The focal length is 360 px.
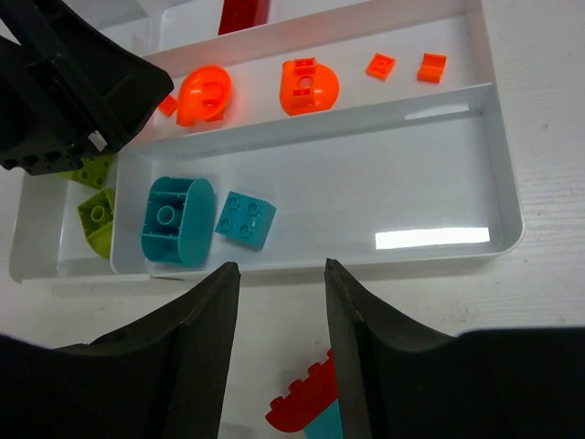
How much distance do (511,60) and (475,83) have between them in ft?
0.092

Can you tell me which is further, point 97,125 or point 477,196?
point 477,196

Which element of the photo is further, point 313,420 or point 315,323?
point 315,323

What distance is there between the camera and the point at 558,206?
0.217m

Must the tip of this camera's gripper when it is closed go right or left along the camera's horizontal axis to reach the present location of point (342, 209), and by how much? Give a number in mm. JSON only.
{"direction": "right", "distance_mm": 39}

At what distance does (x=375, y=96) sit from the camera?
0.263 m

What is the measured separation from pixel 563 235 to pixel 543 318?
0.051 metres

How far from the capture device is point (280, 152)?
27.5cm

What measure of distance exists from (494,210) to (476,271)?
0.129 ft

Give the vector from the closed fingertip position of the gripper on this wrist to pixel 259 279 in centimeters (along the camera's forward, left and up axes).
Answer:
(11.2, 2.0, -2.2)

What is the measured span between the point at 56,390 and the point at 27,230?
31.8cm

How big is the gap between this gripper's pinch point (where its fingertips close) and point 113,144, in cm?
10.9

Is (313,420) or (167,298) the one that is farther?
(167,298)

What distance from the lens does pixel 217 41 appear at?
0.919 feet

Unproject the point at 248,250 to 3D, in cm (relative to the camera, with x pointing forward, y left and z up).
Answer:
(26.5, 3.4, -2.1)

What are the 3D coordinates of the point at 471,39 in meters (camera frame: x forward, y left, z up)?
(0.248, -0.123, 0.126)

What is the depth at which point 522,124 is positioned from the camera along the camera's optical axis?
0.232 metres

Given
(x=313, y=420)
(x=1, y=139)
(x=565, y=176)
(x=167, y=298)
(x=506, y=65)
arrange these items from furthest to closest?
(x=167, y=298), (x=506, y=65), (x=565, y=176), (x=313, y=420), (x=1, y=139)

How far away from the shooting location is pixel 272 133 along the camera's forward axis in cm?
26.3

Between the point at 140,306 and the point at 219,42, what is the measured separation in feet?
0.714

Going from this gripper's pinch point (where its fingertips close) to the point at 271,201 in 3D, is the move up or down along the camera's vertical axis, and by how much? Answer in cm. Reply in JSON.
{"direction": "up", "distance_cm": 3.4}

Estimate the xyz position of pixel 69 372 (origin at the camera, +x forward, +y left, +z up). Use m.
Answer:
(0.042, 0.026, -0.018)

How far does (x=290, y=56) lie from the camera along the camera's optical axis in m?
0.291

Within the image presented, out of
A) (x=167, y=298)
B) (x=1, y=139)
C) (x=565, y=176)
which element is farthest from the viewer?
(x=167, y=298)

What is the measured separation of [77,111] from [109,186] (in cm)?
16.0

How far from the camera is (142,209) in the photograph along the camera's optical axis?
0.948ft

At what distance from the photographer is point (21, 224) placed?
288 millimetres
